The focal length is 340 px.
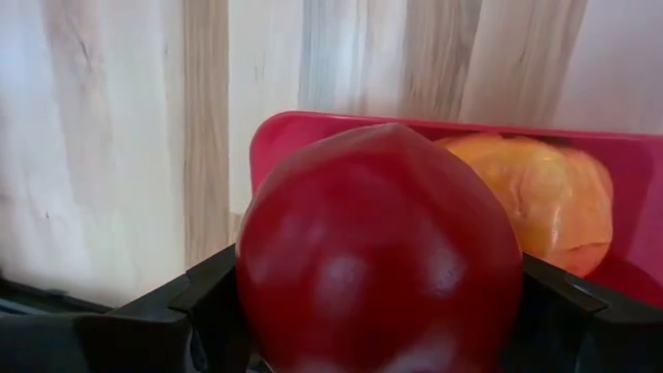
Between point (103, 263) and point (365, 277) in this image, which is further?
point (103, 263)

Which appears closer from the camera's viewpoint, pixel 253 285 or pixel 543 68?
pixel 253 285

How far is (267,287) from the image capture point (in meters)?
0.067

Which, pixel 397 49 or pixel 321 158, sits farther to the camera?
pixel 397 49

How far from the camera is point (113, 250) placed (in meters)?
0.260

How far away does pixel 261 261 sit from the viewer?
6.8 cm

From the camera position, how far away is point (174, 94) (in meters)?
0.209

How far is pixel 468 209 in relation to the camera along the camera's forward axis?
66 mm

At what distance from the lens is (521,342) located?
0.251 ft

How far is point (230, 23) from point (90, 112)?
0.122m

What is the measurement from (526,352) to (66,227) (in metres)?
0.319

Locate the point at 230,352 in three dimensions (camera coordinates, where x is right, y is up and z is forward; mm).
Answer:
(-24, -37, 76)

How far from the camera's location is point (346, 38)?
0.177 metres

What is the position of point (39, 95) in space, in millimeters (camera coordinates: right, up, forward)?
(-208, 66, 234)

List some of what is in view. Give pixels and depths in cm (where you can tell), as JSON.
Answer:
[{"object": "red fruit", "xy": [377, 255], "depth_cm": 6.1}, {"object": "orange fruit", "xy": [538, 202]}]

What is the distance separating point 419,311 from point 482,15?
0.155 meters

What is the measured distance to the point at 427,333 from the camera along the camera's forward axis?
62 mm
